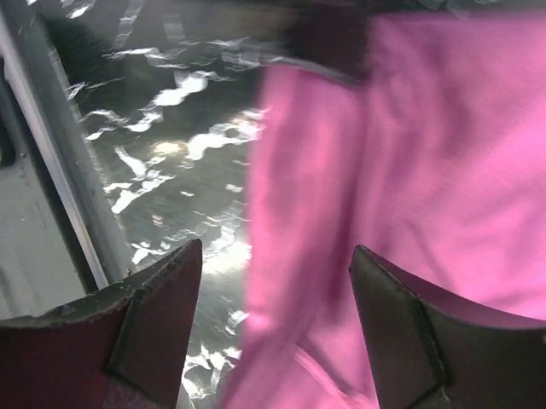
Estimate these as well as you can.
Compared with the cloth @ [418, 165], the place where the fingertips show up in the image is lower.
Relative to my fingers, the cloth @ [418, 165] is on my right.
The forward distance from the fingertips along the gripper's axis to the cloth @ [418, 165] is 46 millimeters.
